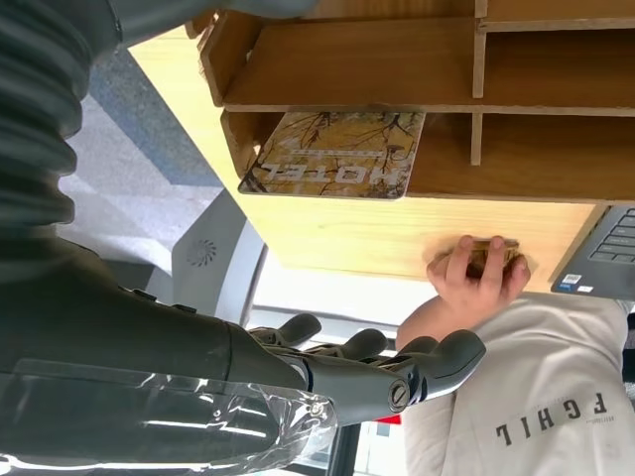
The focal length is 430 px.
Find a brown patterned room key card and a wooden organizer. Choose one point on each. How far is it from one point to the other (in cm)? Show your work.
Brown patterned room key card: pixel (336, 154), depth ≈ 14.6 cm
Wooden organizer: pixel (599, 101), depth ≈ 14.4 cm
Gap across the image ≈ 9.1 cm
Depth gap = 14.6 − 14.4 = 0.2 cm
Total distance = √(gap across the image² + depth gap²) = √(9.1² + 0.2²) = 9.1 cm
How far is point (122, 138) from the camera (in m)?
1.887
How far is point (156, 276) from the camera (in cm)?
311.8
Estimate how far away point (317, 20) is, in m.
0.193
